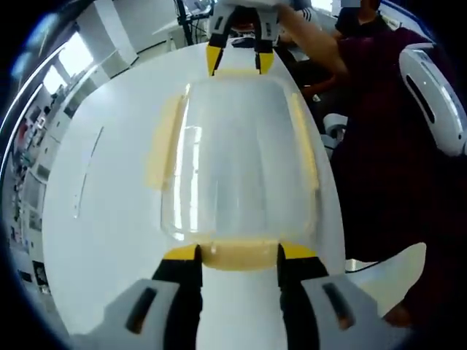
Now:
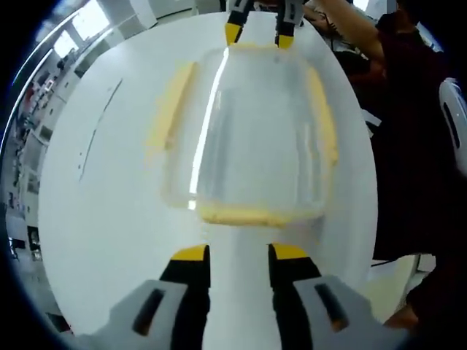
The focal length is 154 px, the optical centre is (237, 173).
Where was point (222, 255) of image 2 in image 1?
hidden
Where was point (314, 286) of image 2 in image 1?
on the gripper
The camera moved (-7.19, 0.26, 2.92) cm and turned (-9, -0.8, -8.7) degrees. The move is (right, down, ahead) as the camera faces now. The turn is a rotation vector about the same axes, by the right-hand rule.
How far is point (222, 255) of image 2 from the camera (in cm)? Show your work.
Match in image 1: hidden, so can't triangulate
Estimated depth ≈ 16.1 cm
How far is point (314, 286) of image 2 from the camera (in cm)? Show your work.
Match in image 1: it moves with the camera, so can't triangulate
Estimated depth ≈ 4.9 cm
